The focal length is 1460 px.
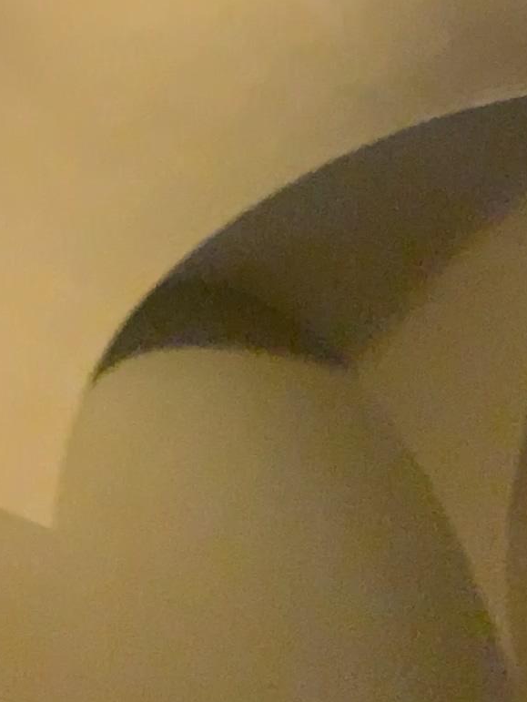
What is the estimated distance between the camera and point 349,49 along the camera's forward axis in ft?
13.8

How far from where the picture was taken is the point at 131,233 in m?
4.10

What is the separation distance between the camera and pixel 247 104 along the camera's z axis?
13.7ft

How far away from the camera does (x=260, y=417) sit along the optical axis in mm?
5007

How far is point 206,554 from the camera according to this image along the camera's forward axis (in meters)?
4.36
